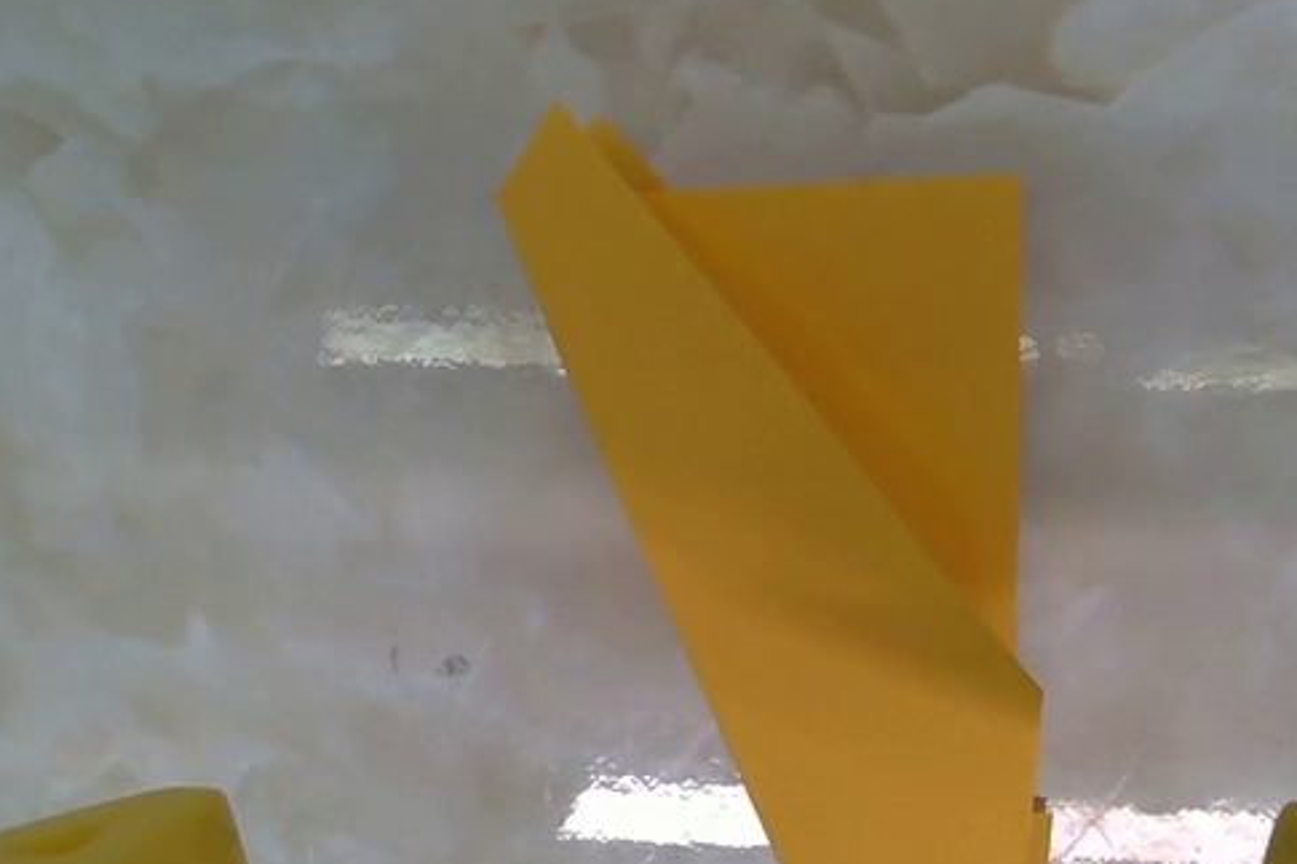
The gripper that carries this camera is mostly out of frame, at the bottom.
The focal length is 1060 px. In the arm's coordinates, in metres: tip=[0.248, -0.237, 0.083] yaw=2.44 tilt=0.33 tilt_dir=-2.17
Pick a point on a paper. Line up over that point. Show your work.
Paper: pixel (843, 394)
Where the gripper would land: (766, 665)
Error right in the image: about 0.010 m
Error up in the image: about 0.037 m
Image right, in the arm's axes = (cos(yaw), sin(yaw)) = (cos(2.44), sin(2.44)) = (-0.764, 0.645)
Image up, in the arm's axes = (-sin(yaw), cos(yaw)) = (-0.645, -0.764)
Move = error right * image right + error up * image up = 0.010 * (-0.764, 0.645) + 0.037 * (-0.645, -0.764) = (-0.032, -0.022) m
Target = tip + move = (0.248, -0.237) + (-0.032, -0.022) = (0.216, -0.259) m
Length of the move = sqrt((-0.032)^2 + (-0.022)^2) = 0.039 m
Lined up to begin with (within 0.02 m)? 0.039 >= 0.02, so no
